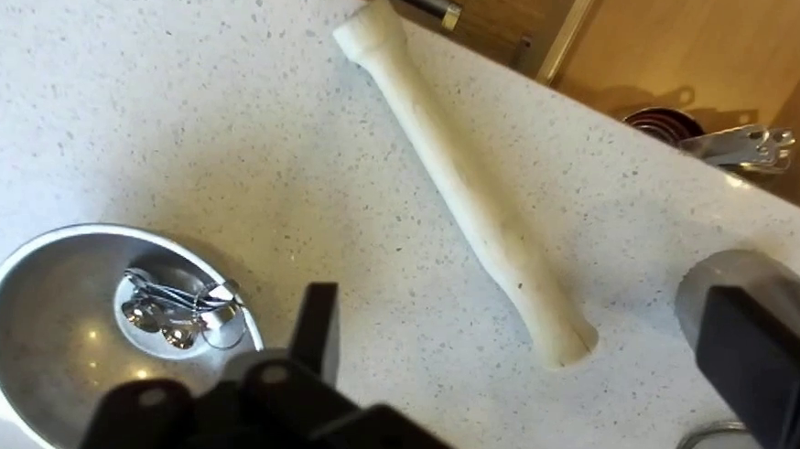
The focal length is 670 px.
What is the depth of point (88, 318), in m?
0.511
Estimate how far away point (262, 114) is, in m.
0.459
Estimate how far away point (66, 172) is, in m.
0.485
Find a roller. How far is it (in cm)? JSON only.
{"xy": [469, 191], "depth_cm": 43.6}
